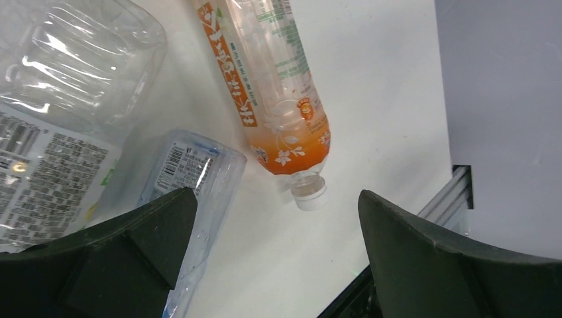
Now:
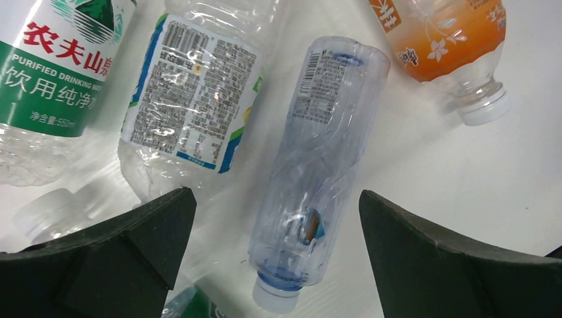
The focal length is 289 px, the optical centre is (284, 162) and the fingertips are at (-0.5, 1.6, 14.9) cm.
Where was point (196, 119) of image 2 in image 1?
[12, 232]
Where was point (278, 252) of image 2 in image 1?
out of view
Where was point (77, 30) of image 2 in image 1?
out of view
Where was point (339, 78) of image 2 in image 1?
[201, 176]
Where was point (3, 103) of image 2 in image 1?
out of view
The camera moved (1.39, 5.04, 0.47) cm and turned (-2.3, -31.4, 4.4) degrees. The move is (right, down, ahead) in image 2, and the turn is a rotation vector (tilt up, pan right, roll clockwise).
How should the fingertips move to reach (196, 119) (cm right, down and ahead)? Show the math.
Match in image 1: (12, 232)
Lens distortion: small
With the camera's turn undone = (12, 232) rotated by (2.3, 31.4, -4.4) degrees = (228, 214)
Shift in y = 214 − 119 = 95 px
Pixels from centre = 214 − 162 = 52 px
Depth = (focal length × move down − pixels from centre × move ahead) ÷ shift = (289 × 5.04 − 52 × 0.47) ÷ 95 = (1456.56 − 24.44) ÷ 95 = 1432.12 ÷ 95 = 15.1 cm
Right of the camera = (x − centre x) × depth ÷ focal length = (196 − 284) × 15.1 ÷ 289 = -4.6 cm
Down from the camera = (y − centre y) × depth ÷ focal length = (119 − 162) × 15.1 ÷ 289 = -2.2 cm
From the fingertips = (right, down, depth) − fingertips = (-4.6, -2.2, 15.1) − (-0.5, 1.6, 14.9) = (-4.1, -3.8, 0.2) cm
Between the fingers? no
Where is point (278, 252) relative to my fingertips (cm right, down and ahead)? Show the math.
Match in image 1: out of view, so can't triangulate
Depth by eye ≈ 18.9 cm
Right of the camera = (x − centre x) × depth ÷ focal length = (278 − 284) × 18.9 ÷ 289 = -0.4 cm
Down from the camera = (y − centre y) × depth ÷ focal length = (252 − 162) × 18.9 ÷ 289 = 5.9 cm
From the fingertips = (right, down, depth) − fingertips = (-0.4, 5.9, 18.9) − (-0.5, 1.6, 14.9) = (0.1, 4.3, 4.0) cm
Between the fingers? no
